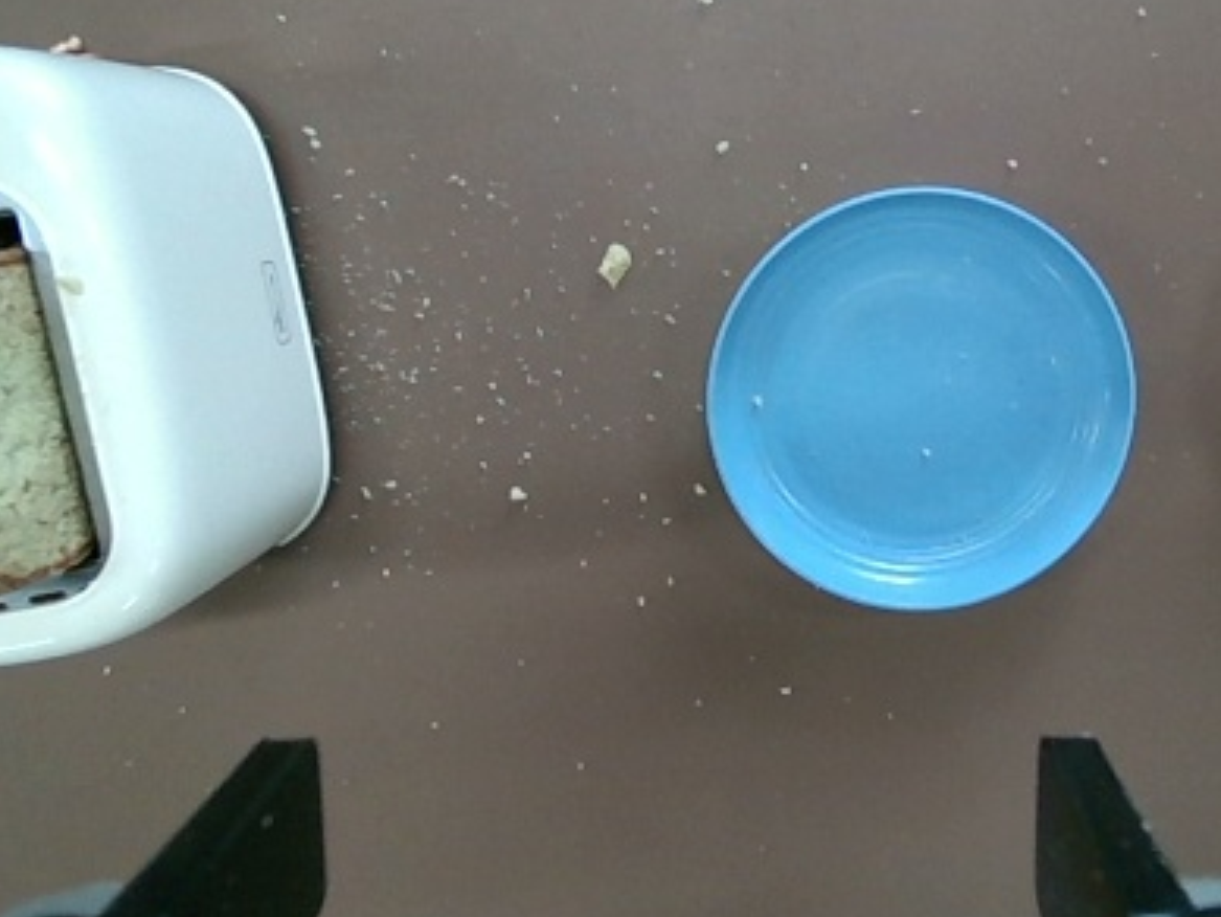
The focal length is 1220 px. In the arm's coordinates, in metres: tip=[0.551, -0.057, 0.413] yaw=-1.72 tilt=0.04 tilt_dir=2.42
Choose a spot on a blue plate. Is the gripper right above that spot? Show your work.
Blue plate: pixel (924, 397)
Where the gripper would land: (758, 333)
Gap right in the picture ≈ 0.078 m
Gap up in the picture ≈ -0.033 m
Picture right, in the arm's axes = (cos(yaw), sin(yaw)) = (cos(-1.72), sin(-1.72)) = (-0.149, -0.989)
Picture up, in the arm's axes = (-sin(yaw), cos(yaw)) = (0.989, -0.149)
Move = gap right × picture right + gap up × picture up = 0.078 × (-0.149, -0.989) + (-0.033) × (0.989, -0.149) = (-0.044, -0.072) m
New position = tip + move = (0.551, -0.057) + (-0.044, -0.072) = (0.507, -0.129) m
Length of the move = √((-0.044)² + (-0.072)²) = 0.084 m
Lined up (within 0.02 m)? 0.084 ≥ 0.02, so no
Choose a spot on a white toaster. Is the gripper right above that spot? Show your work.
White toaster: pixel (171, 328)
Where the gripper would land: (758, 333)
Gap right in the picture ≈ -0.214 m
Gap up in the picture ≈ 0.022 m
Picture right, in the arm's axes = (cos(yaw), sin(yaw)) = (cos(-1.72), sin(-1.72)) = (-0.149, -0.989)
Picture up, in the arm's axes = (-sin(yaw), cos(yaw)) = (0.989, -0.149)
Move = gap right × picture right + gap up × picture up = -0.214 × (-0.149, -0.989) + 0.022 × (0.989, -0.149) = (0.054, 0.208) m
New position = tip + move = (0.551, -0.057) + (0.054, 0.208) = (0.605, 0.151) m
Length of the move = √(0.054² + 0.208²) = 0.215 m
Lined up (within 0.02 m)? 0.215 ≥ 0.02, so no
